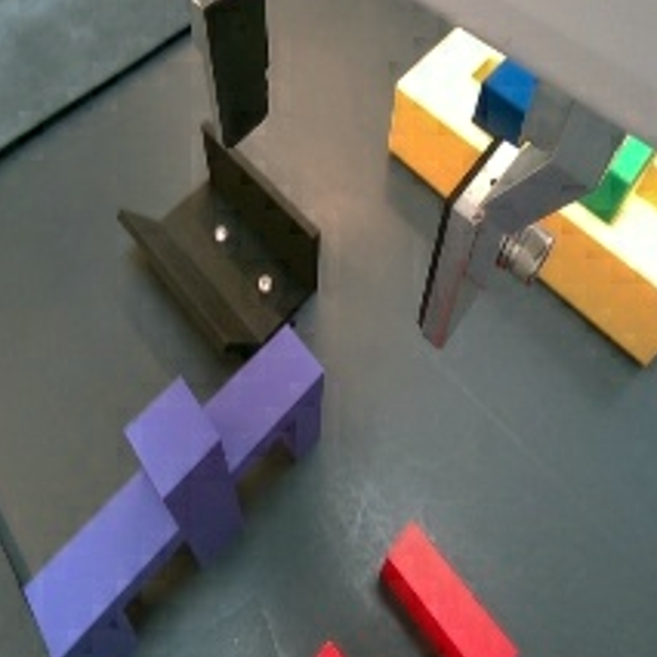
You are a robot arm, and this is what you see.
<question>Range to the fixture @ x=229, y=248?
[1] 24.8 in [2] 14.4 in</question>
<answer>2</answer>
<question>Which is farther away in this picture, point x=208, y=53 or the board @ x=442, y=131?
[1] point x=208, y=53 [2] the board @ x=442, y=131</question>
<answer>2</answer>
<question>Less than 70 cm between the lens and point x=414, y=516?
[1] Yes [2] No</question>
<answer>1</answer>
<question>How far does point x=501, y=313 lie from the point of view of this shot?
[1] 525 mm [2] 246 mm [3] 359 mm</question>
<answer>3</answer>
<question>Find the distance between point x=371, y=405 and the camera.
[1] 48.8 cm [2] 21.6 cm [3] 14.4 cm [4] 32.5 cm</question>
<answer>4</answer>
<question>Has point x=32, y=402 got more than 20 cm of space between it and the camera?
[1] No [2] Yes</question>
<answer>2</answer>
